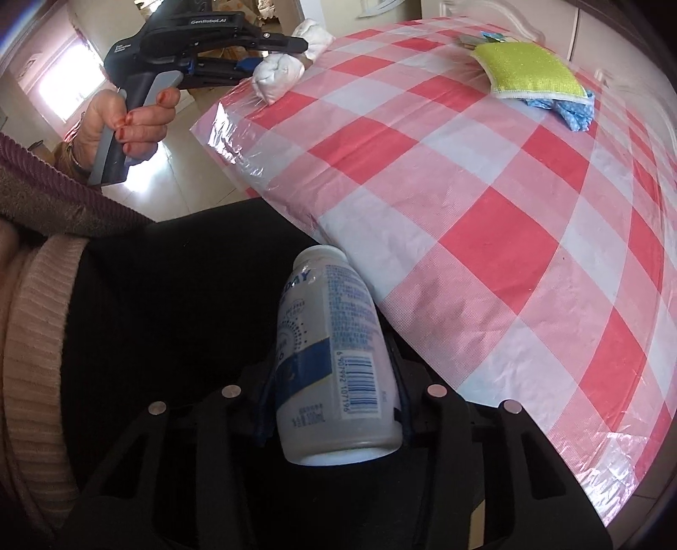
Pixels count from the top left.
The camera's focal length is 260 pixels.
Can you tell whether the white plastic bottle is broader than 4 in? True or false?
false
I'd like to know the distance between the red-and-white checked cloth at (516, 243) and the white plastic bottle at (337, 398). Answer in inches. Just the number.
4.8
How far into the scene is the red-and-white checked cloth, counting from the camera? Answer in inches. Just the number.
4.6
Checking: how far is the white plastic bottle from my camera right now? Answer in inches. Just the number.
3.1
